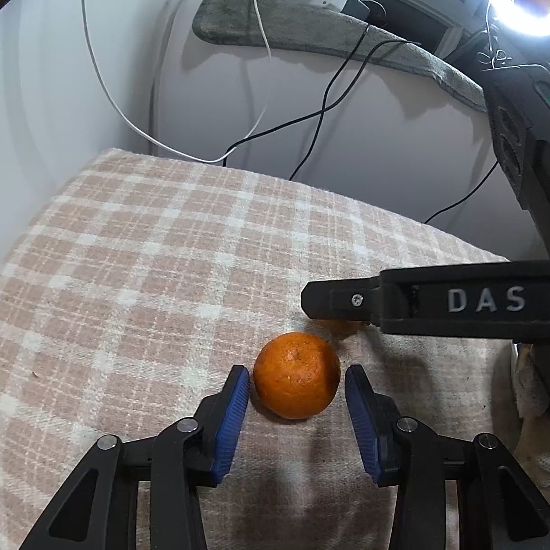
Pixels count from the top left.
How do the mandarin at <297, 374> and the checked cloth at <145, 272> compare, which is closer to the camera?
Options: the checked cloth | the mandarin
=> the mandarin
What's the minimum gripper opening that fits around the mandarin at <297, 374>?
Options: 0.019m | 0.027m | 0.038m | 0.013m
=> 0.038m
